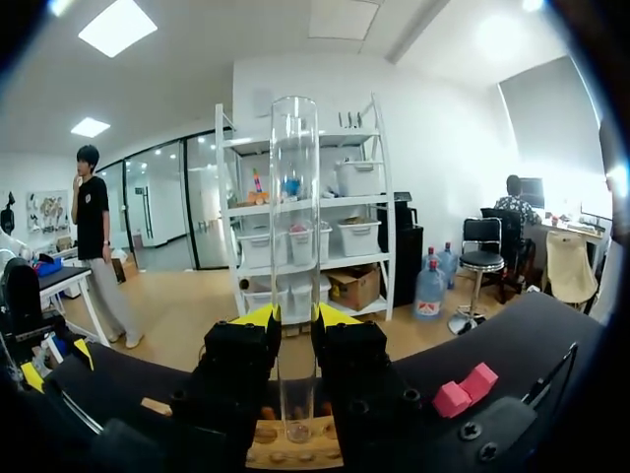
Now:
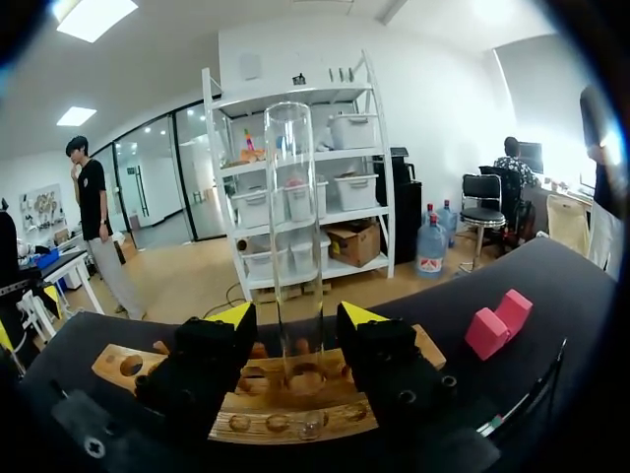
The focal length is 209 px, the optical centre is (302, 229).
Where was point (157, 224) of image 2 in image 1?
[159, 246]
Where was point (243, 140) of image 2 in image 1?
[251, 179]
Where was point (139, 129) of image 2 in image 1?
[150, 151]
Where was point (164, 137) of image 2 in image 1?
[174, 161]
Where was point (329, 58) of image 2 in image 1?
[339, 100]
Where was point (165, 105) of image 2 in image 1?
[177, 131]
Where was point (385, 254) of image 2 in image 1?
[384, 298]
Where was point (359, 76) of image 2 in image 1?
[367, 120]
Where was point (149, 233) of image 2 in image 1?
[151, 254]
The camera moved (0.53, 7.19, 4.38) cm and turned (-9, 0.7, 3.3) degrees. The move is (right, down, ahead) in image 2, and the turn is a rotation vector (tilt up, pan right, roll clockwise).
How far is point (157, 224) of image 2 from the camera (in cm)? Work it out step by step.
Same point in image 1: (159, 246)
Lens distortion: too large to triangulate
Depth ≈ 352.6 cm
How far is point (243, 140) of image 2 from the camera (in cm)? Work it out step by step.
Same point in image 1: (251, 179)
Lens distortion: too large to triangulate
Depth ≈ 160.3 cm
